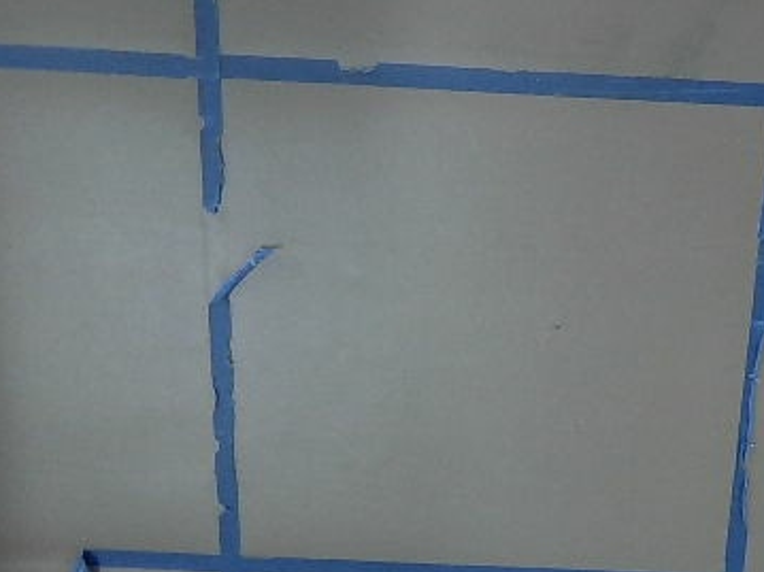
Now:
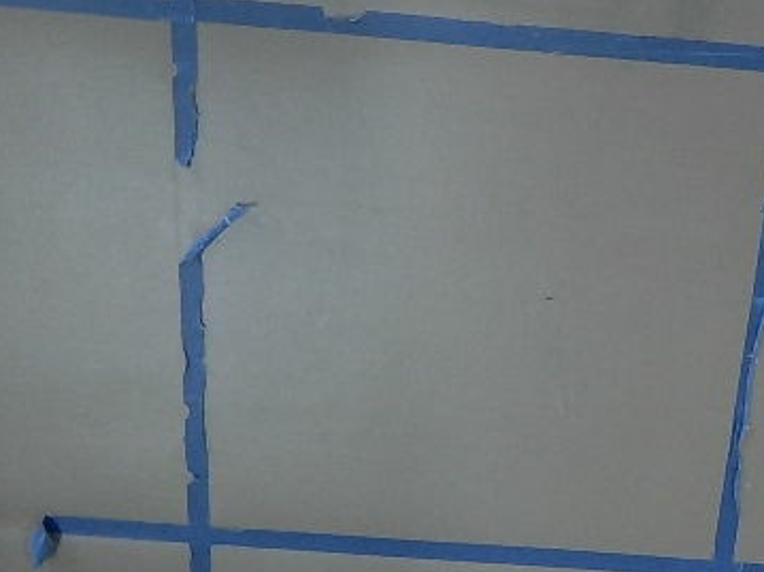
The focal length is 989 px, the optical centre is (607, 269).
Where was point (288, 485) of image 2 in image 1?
[314, 514]
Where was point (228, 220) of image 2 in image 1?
[254, 262]
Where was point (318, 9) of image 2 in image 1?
[333, 63]
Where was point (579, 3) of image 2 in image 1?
[577, 48]
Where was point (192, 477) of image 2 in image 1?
[223, 508]
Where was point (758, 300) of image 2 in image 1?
[757, 323]
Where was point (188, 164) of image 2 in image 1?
[215, 211]
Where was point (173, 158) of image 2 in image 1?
[201, 206]
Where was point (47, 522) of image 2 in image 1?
[87, 555]
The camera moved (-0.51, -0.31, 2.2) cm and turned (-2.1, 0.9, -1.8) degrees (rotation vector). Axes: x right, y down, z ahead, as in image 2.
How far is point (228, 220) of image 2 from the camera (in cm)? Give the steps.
Match in image 1: (254, 262)
Lens distortion: small
Without the rotation = (254, 262) rotated by (2.1, -0.9, 1.8) degrees = (237, 214)
Shift in x = 237 − 228 = 9 px, too small to triangulate
Depth by eye ≈ 40.6 cm
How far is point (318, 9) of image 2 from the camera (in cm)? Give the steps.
Match in image 1: (333, 63)
Lens distortion: small
Without the rotation = (333, 63) rotated by (2.1, -0.9, 1.8) degrees = (321, 15)
Shift in y = 15 − 9 = 6 px, too small to triangulate
Depth by eye ≈ 38.1 cm
